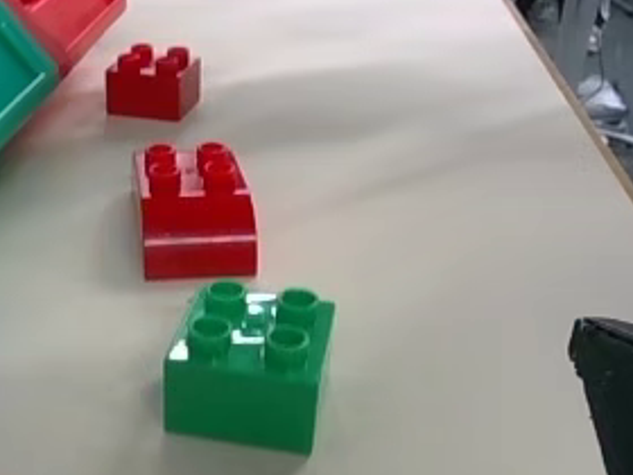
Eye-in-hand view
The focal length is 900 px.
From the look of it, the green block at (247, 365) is 183 mm from the camera.
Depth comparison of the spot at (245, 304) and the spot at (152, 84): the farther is the spot at (152, 84).
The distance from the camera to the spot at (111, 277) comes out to 249 mm.
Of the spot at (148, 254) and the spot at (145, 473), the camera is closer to the spot at (145, 473).
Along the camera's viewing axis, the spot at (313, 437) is 186 mm out.
